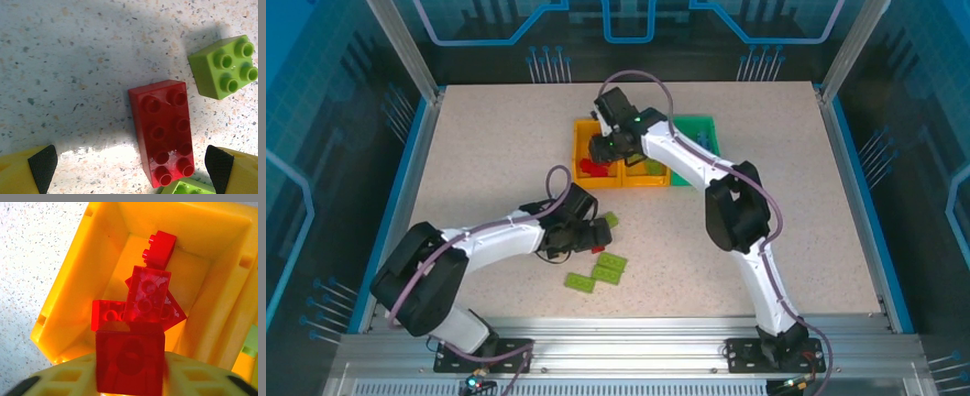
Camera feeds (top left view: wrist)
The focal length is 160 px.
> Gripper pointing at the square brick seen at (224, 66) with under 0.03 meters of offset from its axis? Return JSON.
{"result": false}
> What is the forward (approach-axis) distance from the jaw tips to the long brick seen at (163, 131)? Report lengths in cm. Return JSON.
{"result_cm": 0.5}
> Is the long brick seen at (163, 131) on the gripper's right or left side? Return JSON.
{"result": "right"}
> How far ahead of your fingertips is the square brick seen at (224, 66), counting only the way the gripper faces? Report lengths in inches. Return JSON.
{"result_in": 1.0}
